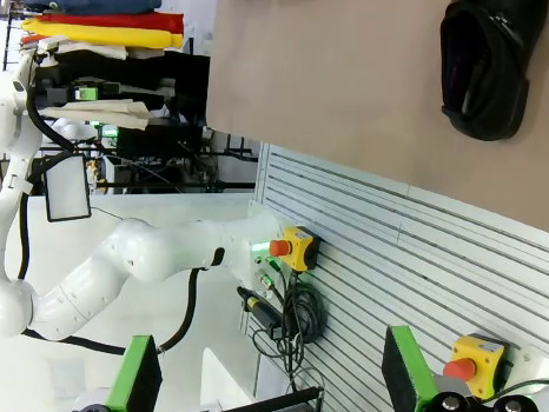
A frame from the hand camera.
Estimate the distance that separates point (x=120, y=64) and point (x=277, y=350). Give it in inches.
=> approximately 62.9 in
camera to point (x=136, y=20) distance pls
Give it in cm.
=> approximately 184.5 cm
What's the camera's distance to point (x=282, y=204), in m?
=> approximately 1.070 m
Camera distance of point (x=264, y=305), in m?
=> approximately 1.124 m
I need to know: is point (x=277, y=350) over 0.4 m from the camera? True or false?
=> true
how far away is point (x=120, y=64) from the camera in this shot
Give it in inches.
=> approximately 77.2 in
